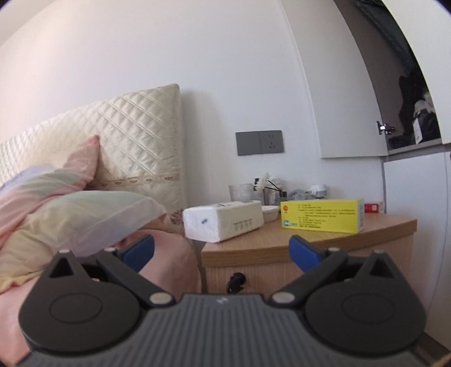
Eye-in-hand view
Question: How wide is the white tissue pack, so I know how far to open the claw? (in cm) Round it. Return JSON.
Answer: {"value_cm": 6}

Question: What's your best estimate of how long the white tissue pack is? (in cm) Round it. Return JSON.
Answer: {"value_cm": 15}

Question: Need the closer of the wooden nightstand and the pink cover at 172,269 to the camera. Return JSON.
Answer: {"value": "wooden nightstand"}

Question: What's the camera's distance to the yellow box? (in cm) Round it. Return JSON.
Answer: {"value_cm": 31}

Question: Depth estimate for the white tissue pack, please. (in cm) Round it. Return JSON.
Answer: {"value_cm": 32}

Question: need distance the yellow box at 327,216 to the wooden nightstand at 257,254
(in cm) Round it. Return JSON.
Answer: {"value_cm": 14}

